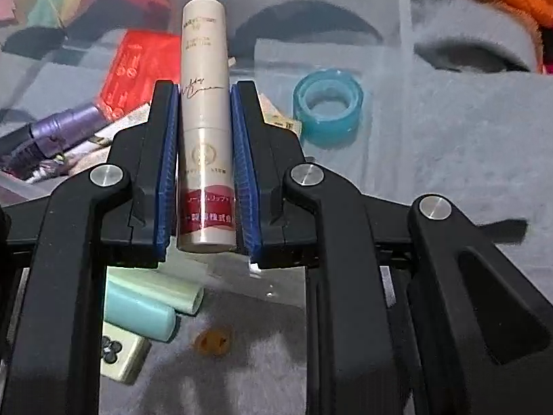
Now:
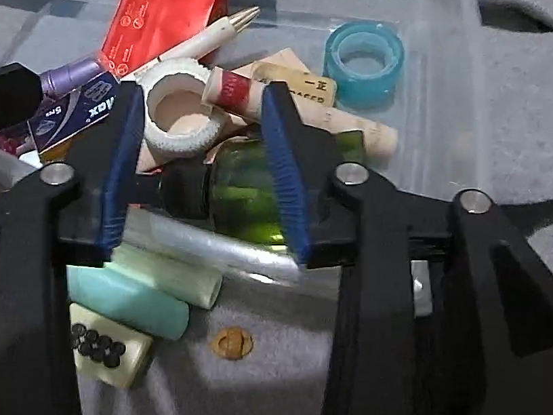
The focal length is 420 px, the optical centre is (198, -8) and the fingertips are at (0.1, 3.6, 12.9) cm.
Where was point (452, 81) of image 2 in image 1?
[407, 120]
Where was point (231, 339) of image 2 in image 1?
[211, 339]
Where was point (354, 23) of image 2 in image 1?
[319, 72]
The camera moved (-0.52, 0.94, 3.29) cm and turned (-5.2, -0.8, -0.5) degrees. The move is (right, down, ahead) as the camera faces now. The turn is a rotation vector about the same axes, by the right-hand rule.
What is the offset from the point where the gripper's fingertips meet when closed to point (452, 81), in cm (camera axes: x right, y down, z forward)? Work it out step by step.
Same point in image 1: (407, 120)
Lens distortion: too large to triangulate
Depth ≈ 13.1 cm
Right of the camera ≈ 9.3 cm
Down from the camera ≈ 3.2 cm
Offset = (right, down, depth) − fingertips = (9.3, 3.2, 13.1) − (0.1, 3.6, 12.9) = (9.2, -0.4, 0.2) cm
If I closed now, would that point be between the fingertips? no
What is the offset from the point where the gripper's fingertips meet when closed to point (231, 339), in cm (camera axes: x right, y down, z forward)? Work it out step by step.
Same point in image 1: (211, 339)
Lens distortion: too large to triangulate
Depth ≈ 11.1 cm
Right of the camera ≈ 1.2 cm
Down from the camera ≈ 12.3 cm
Offset = (right, down, depth) − fingertips = (1.2, 12.3, 11.1) − (0.1, 3.6, 12.9) = (1.1, 8.7, -1.8) cm
If I closed now, would that point be between the fingertips? no
